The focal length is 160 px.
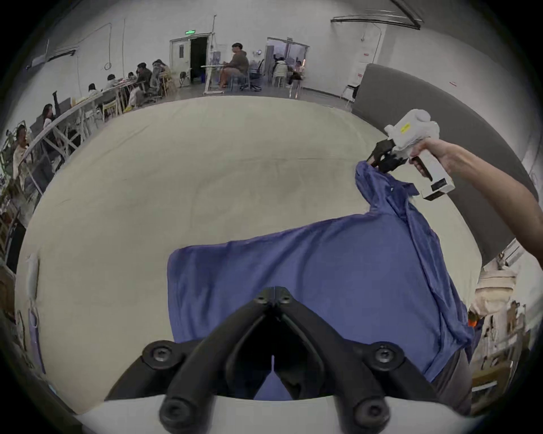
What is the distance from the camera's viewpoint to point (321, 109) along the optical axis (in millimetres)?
870

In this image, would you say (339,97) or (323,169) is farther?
(339,97)

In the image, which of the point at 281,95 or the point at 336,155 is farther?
the point at 281,95

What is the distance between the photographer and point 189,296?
16.3 cm

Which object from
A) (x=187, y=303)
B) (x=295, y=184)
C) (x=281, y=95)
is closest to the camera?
(x=187, y=303)

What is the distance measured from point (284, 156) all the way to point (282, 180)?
0.10 meters

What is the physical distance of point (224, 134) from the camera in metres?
0.43

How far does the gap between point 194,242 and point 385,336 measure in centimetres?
31.0

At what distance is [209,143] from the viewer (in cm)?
39.0

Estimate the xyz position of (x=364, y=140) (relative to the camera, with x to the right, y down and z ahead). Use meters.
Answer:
(0.434, -0.358, 0.616)

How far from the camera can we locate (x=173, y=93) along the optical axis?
10.525ft

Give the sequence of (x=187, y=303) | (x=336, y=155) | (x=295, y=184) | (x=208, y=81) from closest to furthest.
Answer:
(x=187, y=303)
(x=295, y=184)
(x=336, y=155)
(x=208, y=81)

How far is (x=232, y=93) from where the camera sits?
3.12m

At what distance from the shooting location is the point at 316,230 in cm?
24.6

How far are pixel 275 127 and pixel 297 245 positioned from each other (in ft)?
1.52

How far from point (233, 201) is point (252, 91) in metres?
4.72

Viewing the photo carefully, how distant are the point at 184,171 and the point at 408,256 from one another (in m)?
0.49

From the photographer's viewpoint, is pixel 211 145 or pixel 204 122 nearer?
pixel 211 145

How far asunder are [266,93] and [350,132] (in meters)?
4.17

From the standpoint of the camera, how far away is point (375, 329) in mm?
154

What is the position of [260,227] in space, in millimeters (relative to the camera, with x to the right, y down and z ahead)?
(-17, 15, 249)

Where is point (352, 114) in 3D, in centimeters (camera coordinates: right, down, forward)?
(66.5, -85.8, 104.7)

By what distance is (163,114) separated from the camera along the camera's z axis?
0.56 meters
